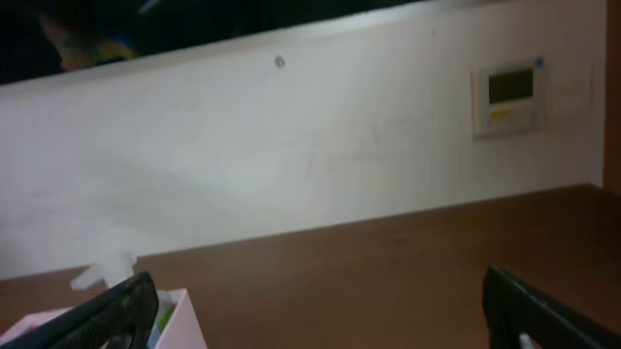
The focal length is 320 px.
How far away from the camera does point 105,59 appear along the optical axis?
60.2 centimetres

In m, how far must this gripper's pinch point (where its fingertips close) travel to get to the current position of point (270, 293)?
0.410

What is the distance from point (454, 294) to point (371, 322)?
115 mm

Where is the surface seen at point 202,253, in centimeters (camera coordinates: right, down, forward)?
(-21.4, 16.3, 63.9)

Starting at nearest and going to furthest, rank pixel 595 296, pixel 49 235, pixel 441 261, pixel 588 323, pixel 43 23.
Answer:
pixel 588 323 → pixel 595 296 → pixel 441 261 → pixel 43 23 → pixel 49 235

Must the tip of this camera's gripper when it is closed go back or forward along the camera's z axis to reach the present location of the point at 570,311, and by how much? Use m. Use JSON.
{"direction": "back", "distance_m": 0.026}

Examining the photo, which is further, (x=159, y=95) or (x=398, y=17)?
(x=159, y=95)

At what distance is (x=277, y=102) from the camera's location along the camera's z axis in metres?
0.588

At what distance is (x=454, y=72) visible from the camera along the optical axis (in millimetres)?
568

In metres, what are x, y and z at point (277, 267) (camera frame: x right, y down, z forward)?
(-0.051, 0.161, 0.539)

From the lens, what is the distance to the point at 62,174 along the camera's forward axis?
2.049ft

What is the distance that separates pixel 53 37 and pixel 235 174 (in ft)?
1.405

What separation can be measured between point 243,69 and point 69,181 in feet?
1.383

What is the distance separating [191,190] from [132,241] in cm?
18.1

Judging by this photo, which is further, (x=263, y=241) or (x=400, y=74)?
(x=263, y=241)

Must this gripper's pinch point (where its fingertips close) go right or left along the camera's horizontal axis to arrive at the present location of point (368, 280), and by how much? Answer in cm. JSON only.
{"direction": "right", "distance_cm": 8.9}

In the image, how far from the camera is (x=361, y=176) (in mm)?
628

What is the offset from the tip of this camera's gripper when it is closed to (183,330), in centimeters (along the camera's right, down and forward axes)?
(-13.0, 13.1, 23.5)

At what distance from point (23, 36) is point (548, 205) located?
1031 mm

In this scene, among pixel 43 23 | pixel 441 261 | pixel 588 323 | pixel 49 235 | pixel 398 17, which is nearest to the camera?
pixel 588 323

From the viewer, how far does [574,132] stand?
0.601m

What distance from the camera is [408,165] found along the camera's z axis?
2.035 feet

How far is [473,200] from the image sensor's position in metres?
0.641

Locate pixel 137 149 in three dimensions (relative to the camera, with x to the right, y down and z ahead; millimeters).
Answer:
(-333, -46, 613)

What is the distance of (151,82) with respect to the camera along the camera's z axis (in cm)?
58.1

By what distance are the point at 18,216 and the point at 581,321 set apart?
2.888 ft

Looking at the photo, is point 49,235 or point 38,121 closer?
point 38,121
